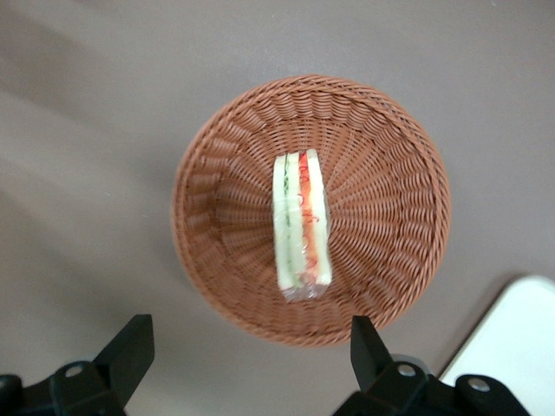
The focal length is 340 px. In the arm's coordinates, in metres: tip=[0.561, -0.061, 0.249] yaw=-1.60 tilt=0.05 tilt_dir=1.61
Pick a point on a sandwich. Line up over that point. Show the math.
Sandwich: at (301, 224)
Going straight down, the gripper lands at: (272, 243)
Offset right in the image ≈ 0.027 m
Offset up in the image ≈ 0.016 m
Image right, in the arm's axes = (cos(yaw), sin(yaw)) = (cos(-1.60), sin(-1.60)) = (-0.029, -1.000)
Image up, in the arm's axes = (-sin(yaw), cos(yaw)) = (1.000, -0.029)
Move = offset right * image right + offset up * image up = 0.027 * (-0.029, -1.000) + 0.016 * (1.000, -0.029) = (0.015, -0.027) m
Goal = tip + move = (0.561, -0.061) + (0.015, -0.027) = (0.576, -0.088) m
Length of the move = sqrt(0.015^2 + (-0.027)^2) = 0.031 m
Lined up before the move (within 0.02 m)? 0.031 >= 0.02, so no
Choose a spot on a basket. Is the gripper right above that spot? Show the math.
Basket: at (225, 173)
Going straight down, the gripper lands at: (272, 243)
Offset right in the image ≈ -0.059 m
Offset up in the image ≈ 0.058 m
Image right, in the arm's axes = (cos(yaw), sin(yaw)) = (cos(-1.60), sin(-1.60)) = (-0.029, -1.000)
Image up, in the arm's axes = (-sin(yaw), cos(yaw)) = (1.000, -0.029)
Move = offset right * image right + offset up * image up = -0.059 * (-0.029, -1.000) + 0.058 * (1.000, -0.029) = (0.060, 0.057) m
Goal = tip + move = (0.561, -0.061) + (0.060, 0.057) = (0.621, -0.004) m
Length of the move = sqrt(0.060^2 + 0.057^2) = 0.083 m
Lined up (within 0.02 m)? 0.083 >= 0.02, so no
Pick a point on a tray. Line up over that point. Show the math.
Tray: at (512, 347)
Going straight down, the gripper lands at: (272, 243)
Offset right in the image ≈ 0.299 m
Offset up in the image ≈ -0.167 m
Image right, in the arm's axes = (cos(yaw), sin(yaw)) = (cos(-1.60), sin(-1.60)) = (-0.029, -1.000)
Image up, in the arm's axes = (-sin(yaw), cos(yaw)) = (1.000, -0.029)
Move = offset right * image right + offset up * image up = 0.299 * (-0.029, -1.000) + (-0.167) * (1.000, -0.029) = (-0.176, -0.294) m
Goal = tip + move = (0.561, -0.061) + (-0.176, -0.294) = (0.385, -0.355) m
Length of the move = sqrt((-0.176)^2 + (-0.294)^2) = 0.343 m
Lined up before the move (within 0.02 m)? 0.343 >= 0.02, so no
